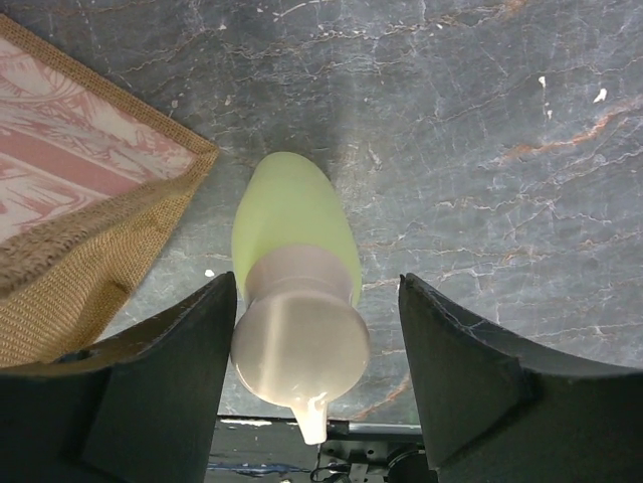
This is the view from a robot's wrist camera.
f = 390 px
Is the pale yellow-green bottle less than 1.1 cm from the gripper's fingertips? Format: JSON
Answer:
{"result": false}
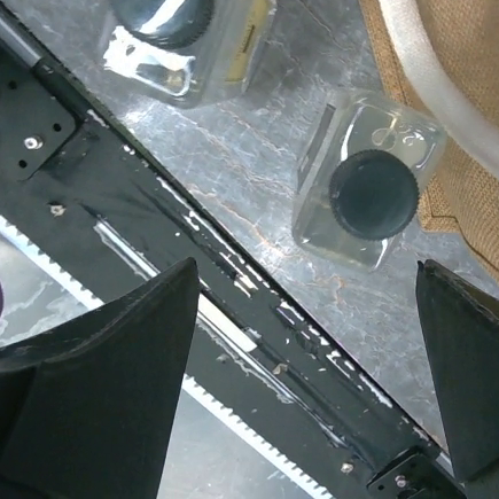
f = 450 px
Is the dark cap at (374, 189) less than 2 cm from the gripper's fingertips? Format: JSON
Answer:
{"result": false}
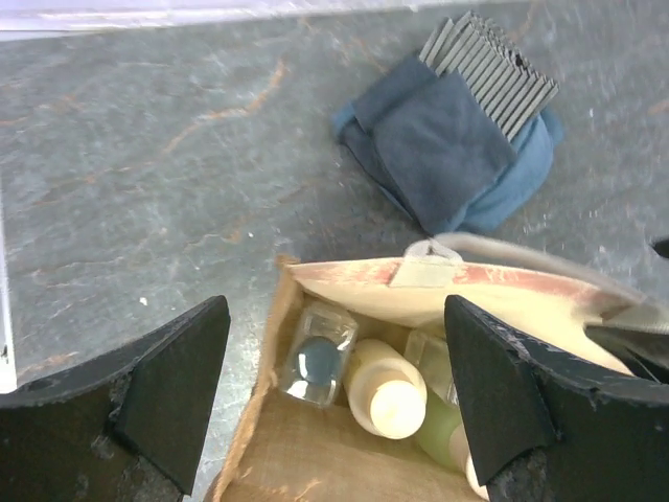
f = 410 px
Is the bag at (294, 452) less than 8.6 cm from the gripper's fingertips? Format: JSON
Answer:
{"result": false}
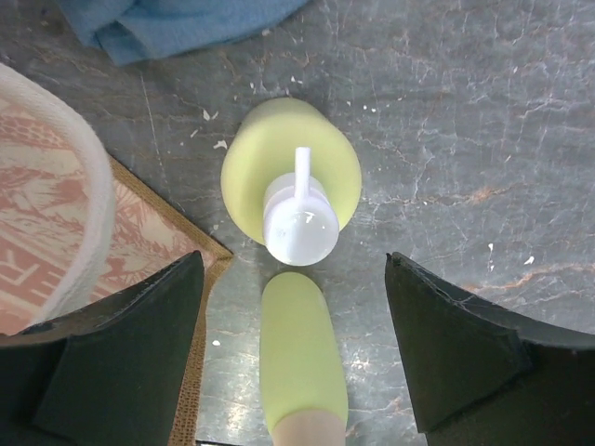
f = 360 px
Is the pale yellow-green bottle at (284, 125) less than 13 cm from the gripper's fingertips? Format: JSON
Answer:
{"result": true}
